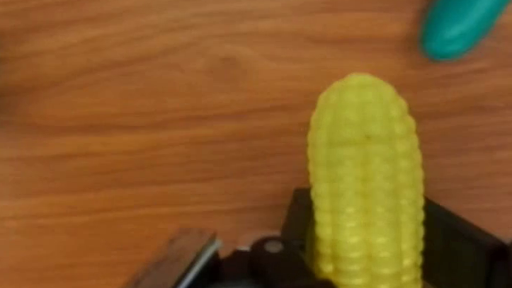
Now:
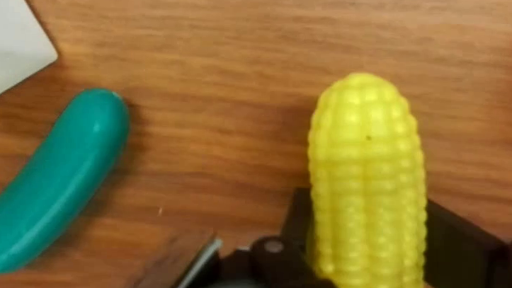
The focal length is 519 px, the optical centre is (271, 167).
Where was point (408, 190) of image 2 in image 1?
moved
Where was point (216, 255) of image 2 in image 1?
on the gripper
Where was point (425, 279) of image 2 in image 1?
on the gripper
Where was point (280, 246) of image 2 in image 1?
on the gripper
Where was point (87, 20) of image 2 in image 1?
out of view
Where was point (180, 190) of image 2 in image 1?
out of view
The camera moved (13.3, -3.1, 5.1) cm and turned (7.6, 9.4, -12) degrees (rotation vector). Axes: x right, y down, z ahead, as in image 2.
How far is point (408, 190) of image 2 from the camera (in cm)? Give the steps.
In image 1: it moved, so can't triangulate
Depth ≈ 14.6 cm
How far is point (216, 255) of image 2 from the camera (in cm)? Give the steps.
In image 1: it moves with the camera, so can't triangulate
Depth ≈ 12.4 cm
